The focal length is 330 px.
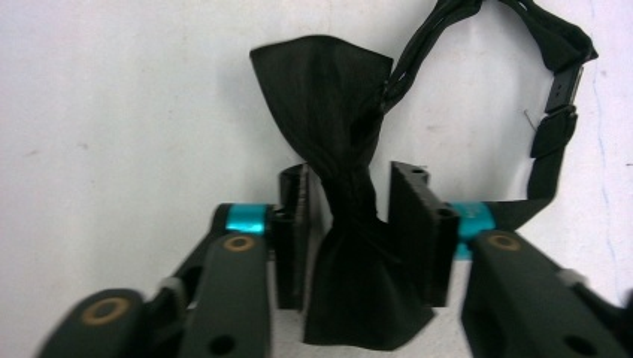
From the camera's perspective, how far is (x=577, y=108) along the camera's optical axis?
0.419 ft

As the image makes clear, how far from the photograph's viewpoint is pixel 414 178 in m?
0.085

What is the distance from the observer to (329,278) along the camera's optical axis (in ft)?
0.290

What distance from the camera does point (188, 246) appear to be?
105mm

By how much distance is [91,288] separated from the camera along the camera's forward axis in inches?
3.96

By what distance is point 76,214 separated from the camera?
102mm

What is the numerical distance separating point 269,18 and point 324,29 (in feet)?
0.065

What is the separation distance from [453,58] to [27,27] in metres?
0.145

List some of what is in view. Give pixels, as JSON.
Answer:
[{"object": "black bow tie", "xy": [339, 149]}]

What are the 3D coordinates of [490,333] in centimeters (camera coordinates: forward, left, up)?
(6.1, -3.3, -2.9)

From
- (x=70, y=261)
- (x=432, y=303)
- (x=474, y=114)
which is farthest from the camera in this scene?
(x=474, y=114)

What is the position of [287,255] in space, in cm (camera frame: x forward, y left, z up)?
(7.0, 0.6, -1.7)

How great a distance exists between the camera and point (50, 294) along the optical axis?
0.099 meters

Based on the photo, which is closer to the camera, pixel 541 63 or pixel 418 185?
pixel 418 185

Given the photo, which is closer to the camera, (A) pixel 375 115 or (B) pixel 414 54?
(A) pixel 375 115

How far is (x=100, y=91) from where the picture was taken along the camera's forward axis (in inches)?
4.12

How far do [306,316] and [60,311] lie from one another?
77 mm
